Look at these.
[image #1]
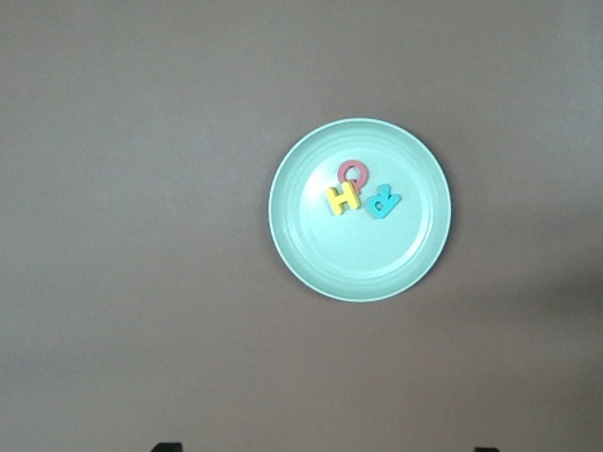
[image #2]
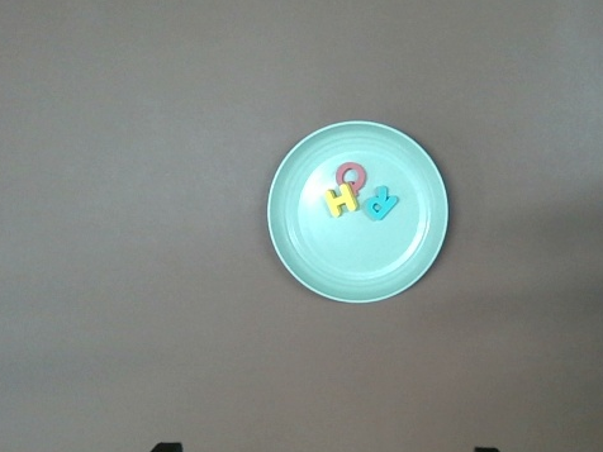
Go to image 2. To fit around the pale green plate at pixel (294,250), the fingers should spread 20.1 cm.
